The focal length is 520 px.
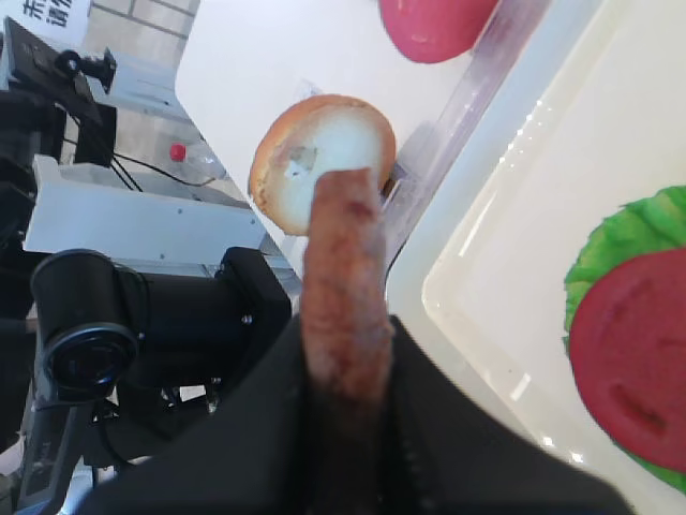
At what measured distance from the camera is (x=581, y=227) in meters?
0.258

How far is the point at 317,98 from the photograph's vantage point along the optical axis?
0.304 meters

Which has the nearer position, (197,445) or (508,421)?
(197,445)

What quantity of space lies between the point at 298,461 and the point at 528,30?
25.9cm

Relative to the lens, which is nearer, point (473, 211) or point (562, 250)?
point (562, 250)

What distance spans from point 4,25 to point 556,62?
118.5 centimetres

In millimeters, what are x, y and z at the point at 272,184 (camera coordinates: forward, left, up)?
(307, 43, 33)

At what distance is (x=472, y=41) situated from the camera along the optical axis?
298 millimetres

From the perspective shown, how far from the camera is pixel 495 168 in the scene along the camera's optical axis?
0.302 m

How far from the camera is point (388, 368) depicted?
0.091 metres

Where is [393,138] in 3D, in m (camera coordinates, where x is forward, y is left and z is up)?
(0.339, -0.031, 0.066)

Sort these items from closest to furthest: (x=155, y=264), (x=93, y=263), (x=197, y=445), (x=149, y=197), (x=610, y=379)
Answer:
(x=197, y=445), (x=610, y=379), (x=93, y=263), (x=149, y=197), (x=155, y=264)

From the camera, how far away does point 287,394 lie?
0.082 metres

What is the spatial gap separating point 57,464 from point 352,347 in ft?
1.569

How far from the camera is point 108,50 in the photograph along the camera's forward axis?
3.728 ft

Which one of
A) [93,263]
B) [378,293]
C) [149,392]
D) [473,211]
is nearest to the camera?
[378,293]

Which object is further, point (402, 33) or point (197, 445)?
point (402, 33)

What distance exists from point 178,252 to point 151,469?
102.7 centimetres

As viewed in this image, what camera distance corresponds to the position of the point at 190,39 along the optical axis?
26.04 inches

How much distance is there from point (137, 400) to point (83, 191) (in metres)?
0.547

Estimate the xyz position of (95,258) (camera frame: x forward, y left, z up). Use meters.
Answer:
(0.425, 0.202, -0.014)

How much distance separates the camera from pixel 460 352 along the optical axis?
304 mm

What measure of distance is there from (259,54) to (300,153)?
26.8 cm
